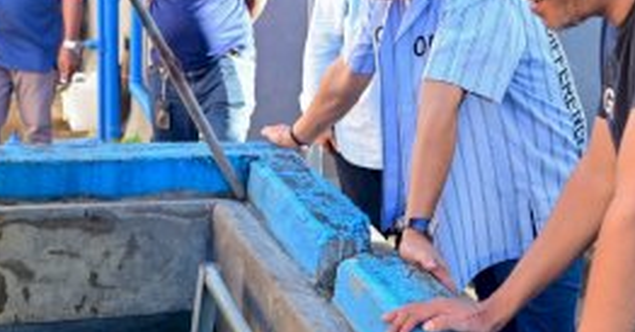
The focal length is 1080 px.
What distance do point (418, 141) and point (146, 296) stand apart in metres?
0.77

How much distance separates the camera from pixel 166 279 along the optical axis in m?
2.57

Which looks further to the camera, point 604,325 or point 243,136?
point 243,136

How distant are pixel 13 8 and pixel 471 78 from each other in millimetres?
2998

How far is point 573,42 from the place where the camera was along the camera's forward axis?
5.87 meters

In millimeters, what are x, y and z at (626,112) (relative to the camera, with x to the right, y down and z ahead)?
(458, -81, 1651)

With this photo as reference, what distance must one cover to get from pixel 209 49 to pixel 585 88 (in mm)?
2444

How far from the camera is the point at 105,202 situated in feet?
8.27

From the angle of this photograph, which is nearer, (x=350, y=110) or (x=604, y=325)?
(x=604, y=325)

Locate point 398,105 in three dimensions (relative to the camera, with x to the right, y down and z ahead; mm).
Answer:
(193, -146, 2617)

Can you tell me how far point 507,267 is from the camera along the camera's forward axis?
249 centimetres

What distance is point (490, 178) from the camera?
7.92 feet

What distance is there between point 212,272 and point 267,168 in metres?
0.29

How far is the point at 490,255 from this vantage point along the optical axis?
2.46 metres

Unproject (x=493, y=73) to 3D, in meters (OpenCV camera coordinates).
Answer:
(0.36, -0.19, 2.27)

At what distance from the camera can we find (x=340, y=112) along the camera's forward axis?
287 cm

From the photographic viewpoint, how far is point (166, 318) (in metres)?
2.61

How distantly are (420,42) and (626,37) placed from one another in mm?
944

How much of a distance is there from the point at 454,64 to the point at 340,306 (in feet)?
1.92

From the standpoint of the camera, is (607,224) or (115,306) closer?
(607,224)

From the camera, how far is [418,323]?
1.74 meters

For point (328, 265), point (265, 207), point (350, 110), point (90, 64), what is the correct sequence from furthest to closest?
point (90, 64), point (350, 110), point (265, 207), point (328, 265)

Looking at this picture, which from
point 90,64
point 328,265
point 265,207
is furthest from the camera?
point 90,64
